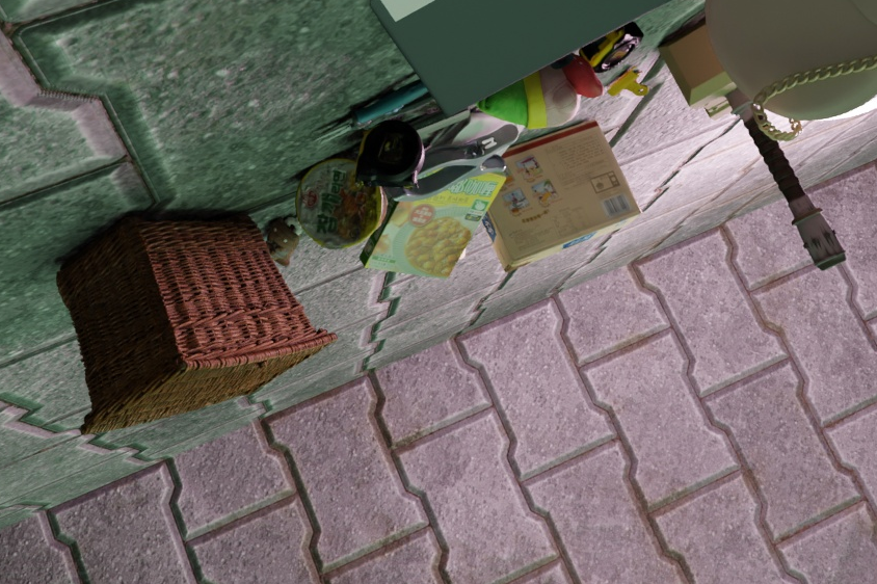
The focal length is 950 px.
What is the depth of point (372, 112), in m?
0.940
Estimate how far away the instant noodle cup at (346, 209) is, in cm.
108.8
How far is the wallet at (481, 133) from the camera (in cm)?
114.2
